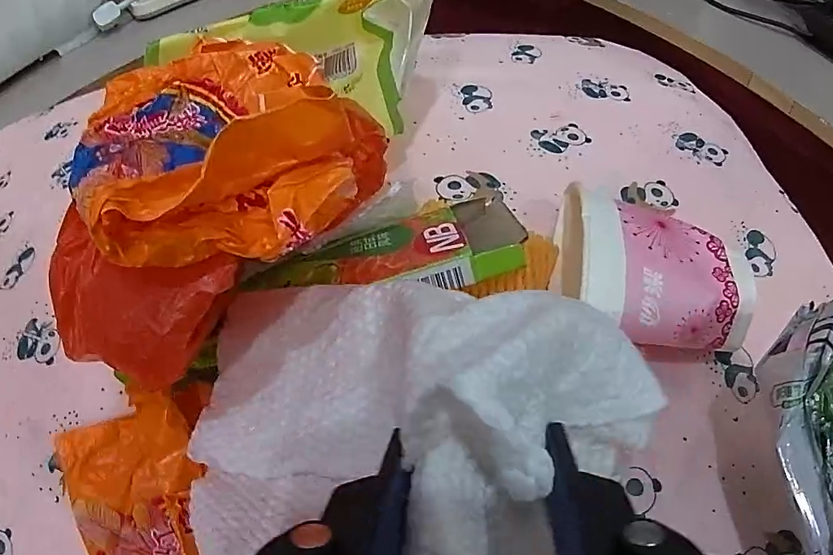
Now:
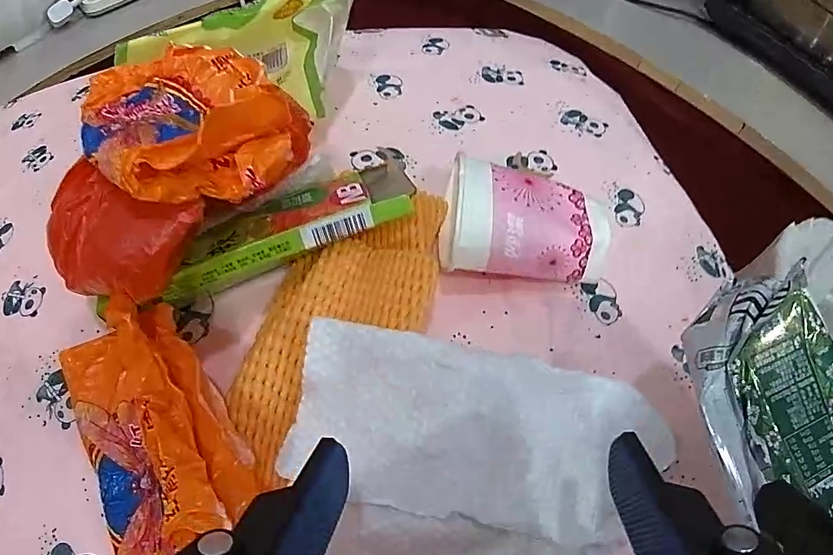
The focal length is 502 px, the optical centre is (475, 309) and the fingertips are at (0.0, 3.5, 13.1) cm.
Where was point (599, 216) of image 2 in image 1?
[741, 269]
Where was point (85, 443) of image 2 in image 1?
[90, 550]
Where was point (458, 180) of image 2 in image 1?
[578, 222]
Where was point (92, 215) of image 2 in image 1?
[88, 267]
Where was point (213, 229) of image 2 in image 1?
[262, 273]
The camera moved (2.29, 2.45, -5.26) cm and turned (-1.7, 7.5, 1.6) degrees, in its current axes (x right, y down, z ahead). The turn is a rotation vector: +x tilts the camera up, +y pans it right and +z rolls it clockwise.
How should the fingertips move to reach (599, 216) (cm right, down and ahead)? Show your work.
In image 1: (741, 269)
Lens distortion: too large to triangulate
Estimated depth ≈ 26.0 cm
Right of the camera ≈ 6.6 cm
Down from the camera ≈ -5.0 cm
Offset = (right, down, depth) - fingertips = (6.6, -5.0, 26.0) - (0.0, 3.5, 13.1) = (6.6, -8.5, 12.9) cm
Between the fingers? no
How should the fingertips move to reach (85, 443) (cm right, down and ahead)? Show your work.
In image 1: (90, 550)
Lens distortion: too large to triangulate
Estimated depth ≈ 16.6 cm
Right of the camera ≈ -17.3 cm
Down from the camera ≈ 5.9 cm
Offset = (right, down, depth) - fingertips = (-17.3, 5.9, 16.6) - (0.0, 3.5, 13.1) = (-17.3, 2.4, 3.5) cm
Between the fingers? no
